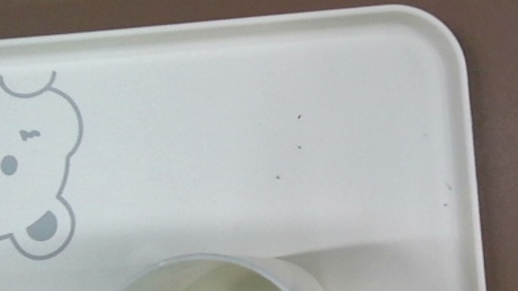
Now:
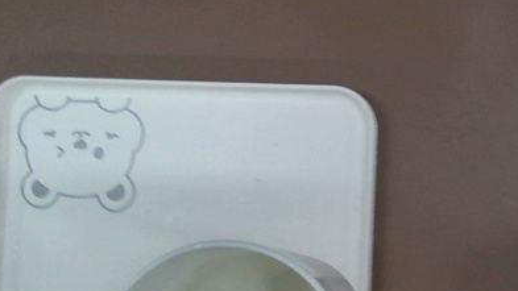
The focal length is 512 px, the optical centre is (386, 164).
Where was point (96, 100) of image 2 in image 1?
[0, 80]
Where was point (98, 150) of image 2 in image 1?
[8, 162]
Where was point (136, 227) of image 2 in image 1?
[81, 280]
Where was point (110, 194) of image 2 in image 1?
[32, 230]
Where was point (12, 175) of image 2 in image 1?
out of view
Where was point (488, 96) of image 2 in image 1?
out of view
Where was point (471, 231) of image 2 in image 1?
out of view
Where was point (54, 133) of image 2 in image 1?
out of view
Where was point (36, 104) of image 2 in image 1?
out of view
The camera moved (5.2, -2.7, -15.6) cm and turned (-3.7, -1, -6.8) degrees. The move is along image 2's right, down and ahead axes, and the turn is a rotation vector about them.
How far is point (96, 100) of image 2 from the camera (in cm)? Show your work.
Match in image 1: (0, 80)
Lens distortion: too large to triangulate
Estimated depth ~ 40.0 cm
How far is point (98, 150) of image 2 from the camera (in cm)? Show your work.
Match in image 1: (8, 162)
Lens distortion: too large to triangulate
Estimated depth ~ 40.0 cm
